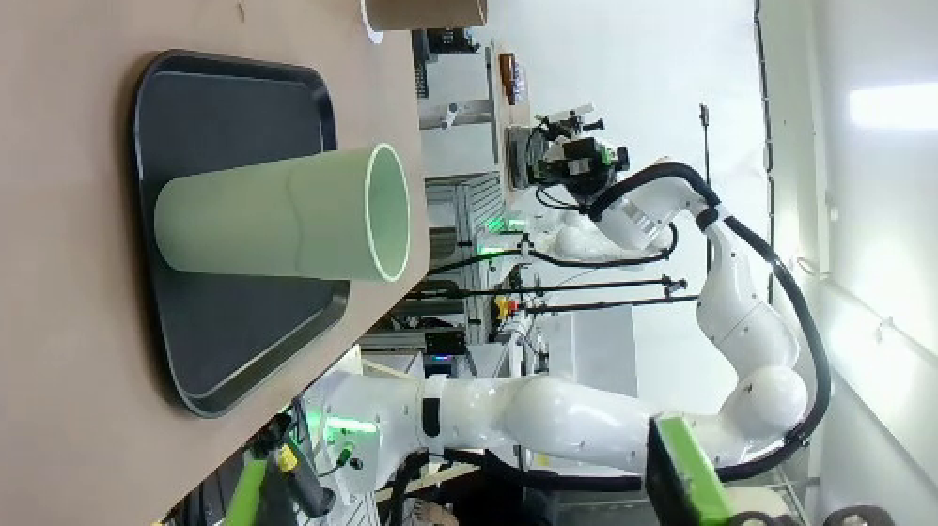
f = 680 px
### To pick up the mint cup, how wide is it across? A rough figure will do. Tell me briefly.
The breadth of the mint cup is about 7 cm.

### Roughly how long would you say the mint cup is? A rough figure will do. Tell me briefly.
Physically, the mint cup is about 18 cm in length.

